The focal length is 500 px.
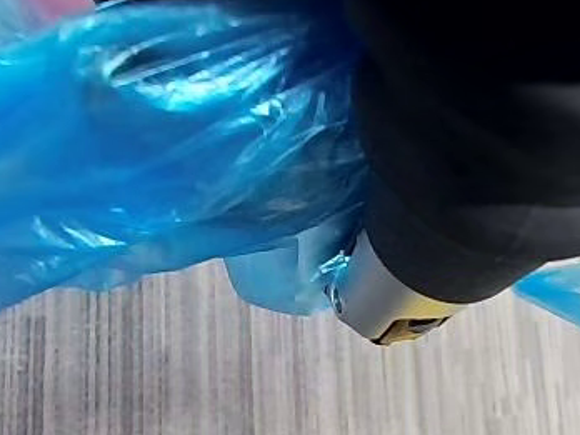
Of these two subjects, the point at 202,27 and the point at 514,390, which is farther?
the point at 514,390

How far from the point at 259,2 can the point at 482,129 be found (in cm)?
4.2

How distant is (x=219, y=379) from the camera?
2.393 feet

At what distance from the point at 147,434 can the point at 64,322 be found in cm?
16.9

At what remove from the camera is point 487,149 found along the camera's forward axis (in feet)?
0.217

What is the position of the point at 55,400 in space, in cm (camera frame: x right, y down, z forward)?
(-25.3, 20.4, 61.3)

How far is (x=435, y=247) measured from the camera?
0.090m

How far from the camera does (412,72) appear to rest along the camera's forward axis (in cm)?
6.8

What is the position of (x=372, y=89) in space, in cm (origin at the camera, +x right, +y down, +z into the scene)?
(1.3, -2.0, 8.1)

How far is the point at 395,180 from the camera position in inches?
3.35

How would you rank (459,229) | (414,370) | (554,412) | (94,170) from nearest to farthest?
(459,229) → (94,170) → (414,370) → (554,412)

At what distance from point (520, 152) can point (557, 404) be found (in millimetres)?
1548

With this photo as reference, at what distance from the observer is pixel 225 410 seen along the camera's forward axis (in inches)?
28.53

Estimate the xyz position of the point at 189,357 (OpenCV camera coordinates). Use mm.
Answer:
(-132, 189, 711)

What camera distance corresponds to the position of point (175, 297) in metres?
0.717

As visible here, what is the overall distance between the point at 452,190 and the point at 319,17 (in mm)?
36

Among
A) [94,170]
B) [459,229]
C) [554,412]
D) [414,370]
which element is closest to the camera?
[459,229]

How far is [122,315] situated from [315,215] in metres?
0.621

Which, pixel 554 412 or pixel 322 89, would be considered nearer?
pixel 322 89

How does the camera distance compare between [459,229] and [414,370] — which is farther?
[414,370]

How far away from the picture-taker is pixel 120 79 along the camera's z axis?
8.7 centimetres

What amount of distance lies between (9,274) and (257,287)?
57 mm

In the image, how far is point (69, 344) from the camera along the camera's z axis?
633 mm
